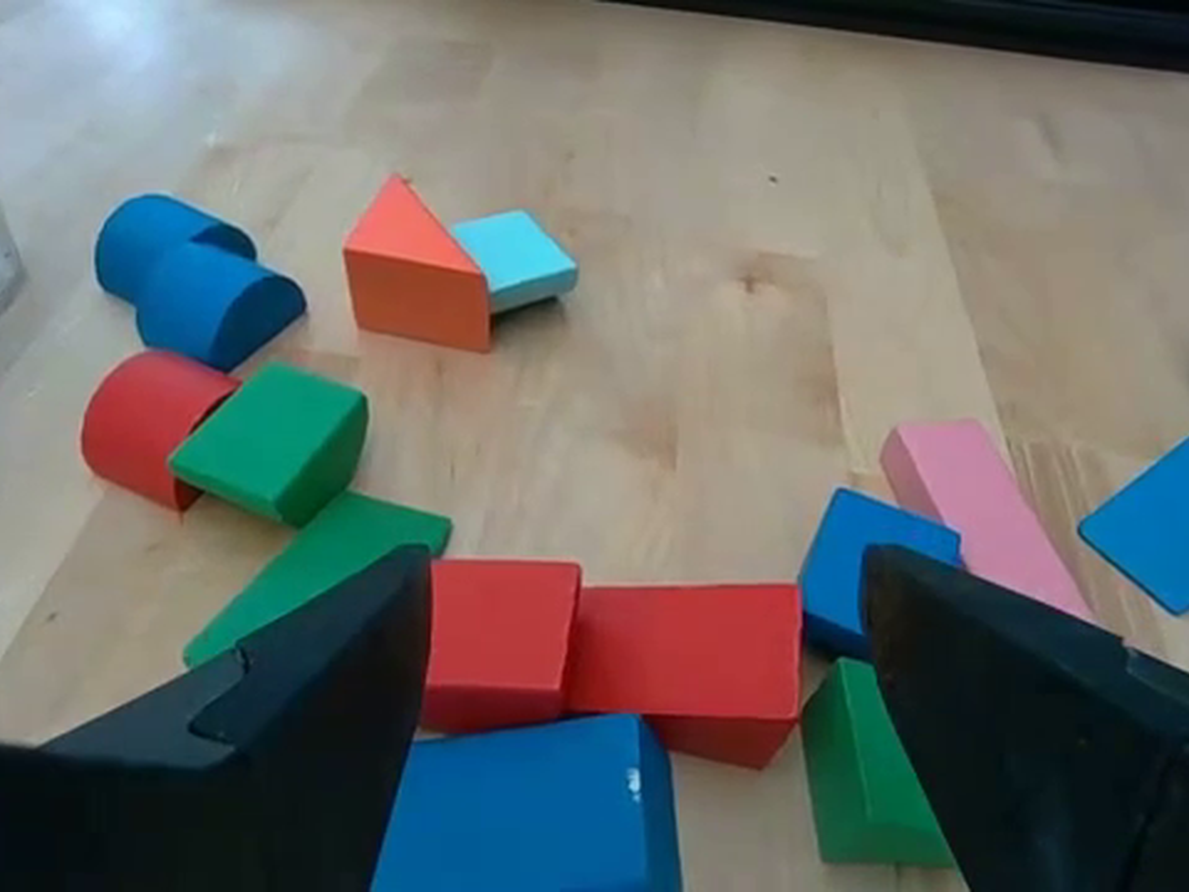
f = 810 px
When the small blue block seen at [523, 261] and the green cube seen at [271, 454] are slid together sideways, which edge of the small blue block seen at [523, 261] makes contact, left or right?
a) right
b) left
b
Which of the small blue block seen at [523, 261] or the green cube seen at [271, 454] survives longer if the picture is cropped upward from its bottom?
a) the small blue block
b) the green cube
a
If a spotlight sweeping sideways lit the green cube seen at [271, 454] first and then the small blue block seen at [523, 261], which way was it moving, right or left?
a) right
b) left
a
